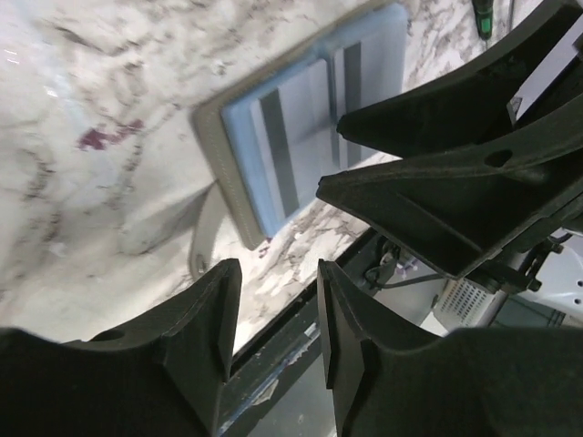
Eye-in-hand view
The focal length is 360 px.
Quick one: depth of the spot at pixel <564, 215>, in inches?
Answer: 5.6 inches.
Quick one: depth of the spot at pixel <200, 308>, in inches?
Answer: 3.6 inches.
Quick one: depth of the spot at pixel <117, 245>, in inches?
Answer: 6.4 inches.
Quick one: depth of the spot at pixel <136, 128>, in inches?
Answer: 5.7 inches.
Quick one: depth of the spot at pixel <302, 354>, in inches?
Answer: 15.5 inches.
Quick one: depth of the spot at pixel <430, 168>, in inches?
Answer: 5.7 inches.
